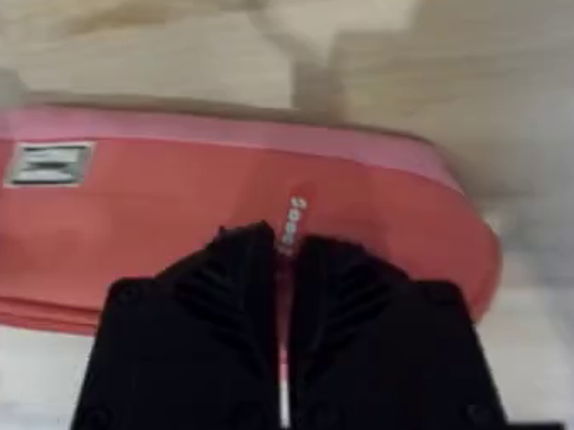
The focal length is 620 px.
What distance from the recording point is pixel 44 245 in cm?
22.5

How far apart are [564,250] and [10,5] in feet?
0.843

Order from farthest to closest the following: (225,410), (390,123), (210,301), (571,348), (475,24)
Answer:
(571,348) → (390,123) → (475,24) → (210,301) → (225,410)

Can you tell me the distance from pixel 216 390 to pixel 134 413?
0.63 inches

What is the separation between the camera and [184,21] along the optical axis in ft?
0.807

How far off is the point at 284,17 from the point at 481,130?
89mm

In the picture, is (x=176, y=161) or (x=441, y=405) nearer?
(x=441, y=405)

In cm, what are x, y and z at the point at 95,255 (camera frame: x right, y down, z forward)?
(-7.0, 1.5, 22.5)

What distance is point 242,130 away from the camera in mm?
245

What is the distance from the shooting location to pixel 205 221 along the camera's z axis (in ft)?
0.726

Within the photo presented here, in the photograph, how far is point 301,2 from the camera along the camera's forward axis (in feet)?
0.762

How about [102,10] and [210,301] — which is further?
[102,10]

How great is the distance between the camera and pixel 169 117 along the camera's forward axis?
10.02 inches

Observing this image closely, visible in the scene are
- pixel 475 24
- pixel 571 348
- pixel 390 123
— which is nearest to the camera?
pixel 475 24

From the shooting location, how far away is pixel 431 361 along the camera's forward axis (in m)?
0.129

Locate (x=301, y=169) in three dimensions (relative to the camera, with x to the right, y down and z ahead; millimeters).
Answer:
(5, -17, 228)

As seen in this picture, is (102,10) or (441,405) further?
(102,10)

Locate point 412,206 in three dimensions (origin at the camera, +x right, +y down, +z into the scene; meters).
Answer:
(0.045, -0.003, 0.220)

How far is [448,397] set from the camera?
4.73 inches

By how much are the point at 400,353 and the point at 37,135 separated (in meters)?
0.188

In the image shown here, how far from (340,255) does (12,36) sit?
0.188 meters

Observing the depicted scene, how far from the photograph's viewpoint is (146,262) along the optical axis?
0.718 ft

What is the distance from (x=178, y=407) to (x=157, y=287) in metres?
0.041
